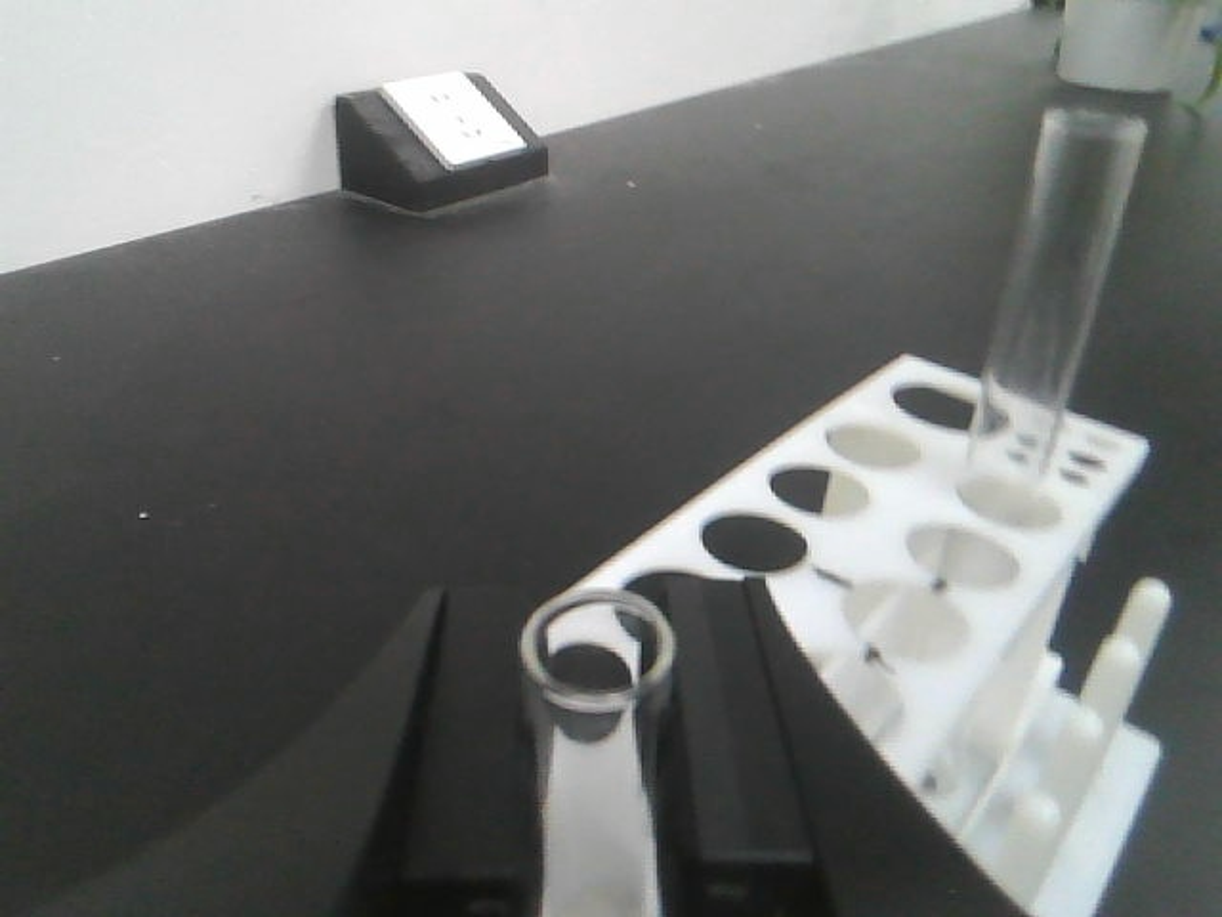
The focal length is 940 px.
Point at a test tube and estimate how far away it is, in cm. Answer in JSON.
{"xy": [1089, 153], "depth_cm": 18.3}
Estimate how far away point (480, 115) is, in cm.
74.3
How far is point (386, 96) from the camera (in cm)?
70.3
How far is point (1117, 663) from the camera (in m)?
0.224
